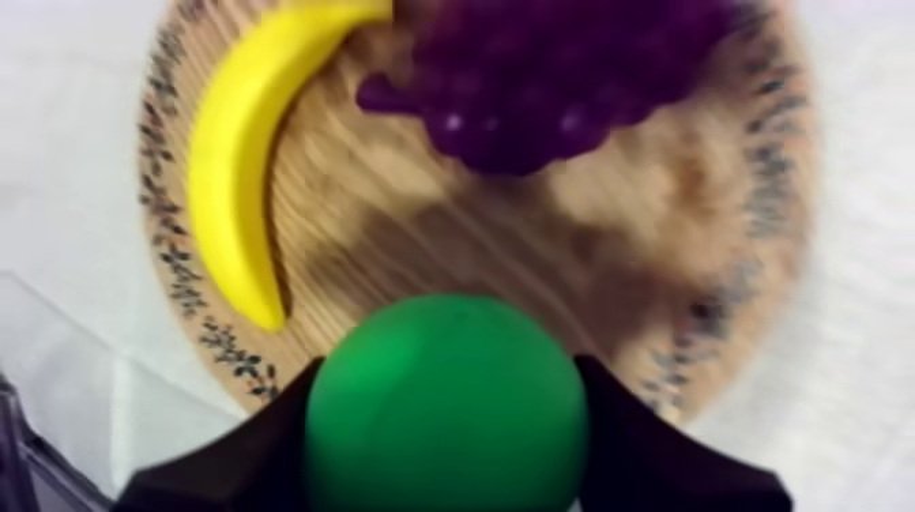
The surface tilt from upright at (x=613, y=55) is 67°.
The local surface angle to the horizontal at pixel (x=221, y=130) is 17°.
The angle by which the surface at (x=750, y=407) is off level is 0°.
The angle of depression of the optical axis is 73°.
